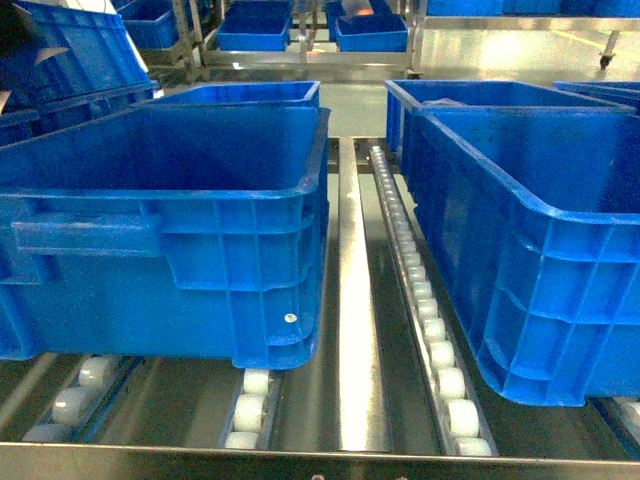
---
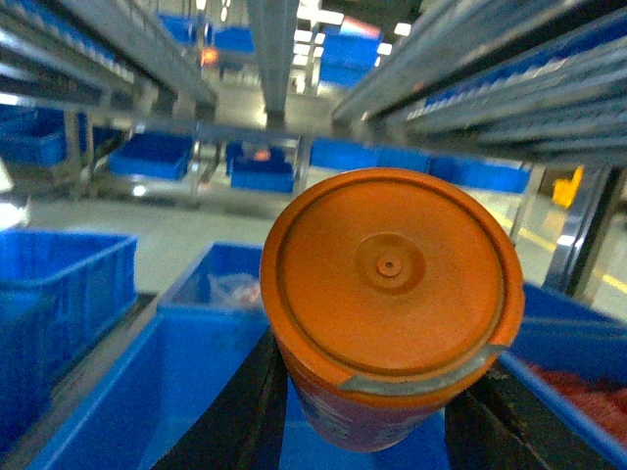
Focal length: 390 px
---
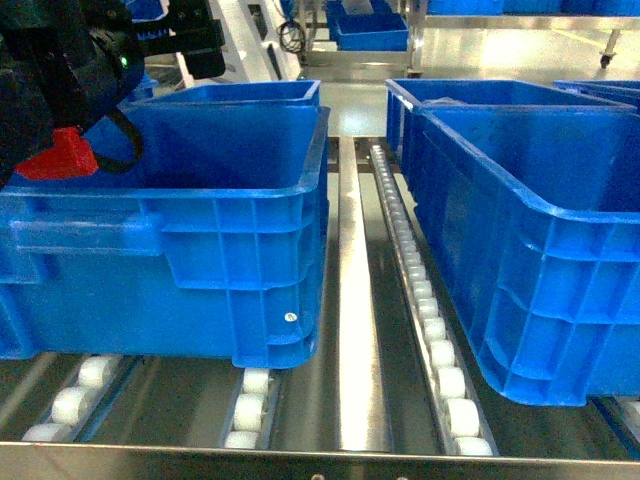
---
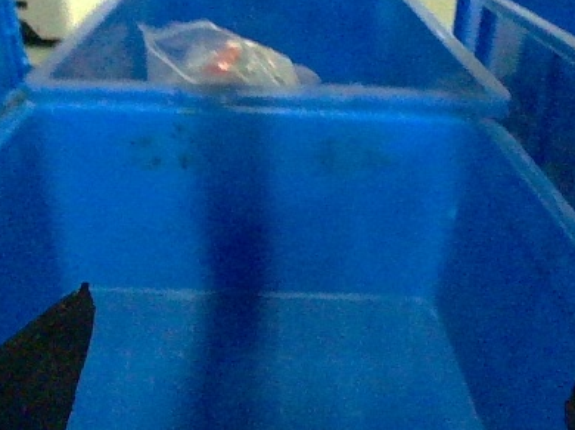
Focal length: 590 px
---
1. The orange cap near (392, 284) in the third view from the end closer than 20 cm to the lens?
yes
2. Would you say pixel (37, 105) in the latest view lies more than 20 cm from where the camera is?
yes
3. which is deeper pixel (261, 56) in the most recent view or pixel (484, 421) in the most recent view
I'd go with pixel (261, 56) in the most recent view.
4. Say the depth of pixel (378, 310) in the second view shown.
The camera is 6.4 cm from pixel (378, 310) in the second view shown.
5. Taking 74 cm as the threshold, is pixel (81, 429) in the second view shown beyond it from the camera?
no
